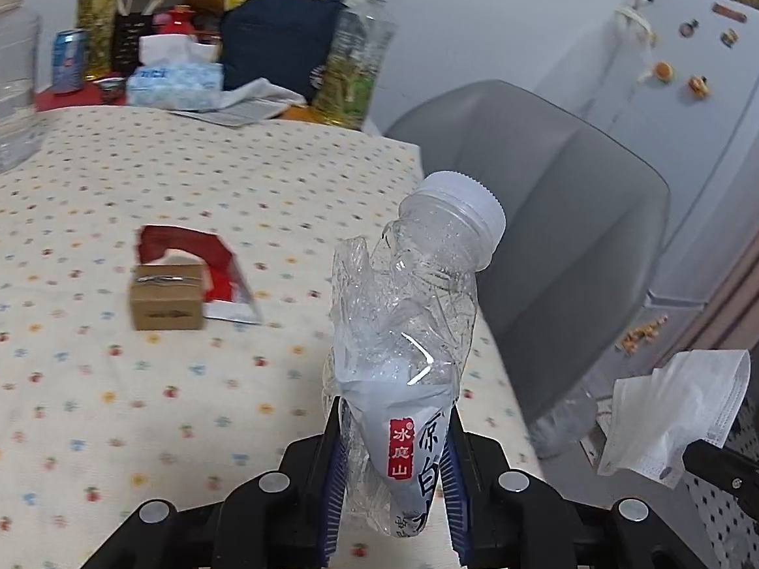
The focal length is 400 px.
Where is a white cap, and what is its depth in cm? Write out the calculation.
Position in the image: (457, 190)
Endpoints: (435, 172), (497, 246)
Size in the image = sqrt((497 - 435)^2 + (246 - 172)^2) = 97 px
True size ≈ 2.9 cm
Depth = focal length * true size / size in the image = 400 * 2.9 / 97 = 12.0 cm
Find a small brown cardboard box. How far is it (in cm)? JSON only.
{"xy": [156, 305], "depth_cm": 20.0}
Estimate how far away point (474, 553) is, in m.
0.062
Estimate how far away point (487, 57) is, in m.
0.906
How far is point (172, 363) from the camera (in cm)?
20.1
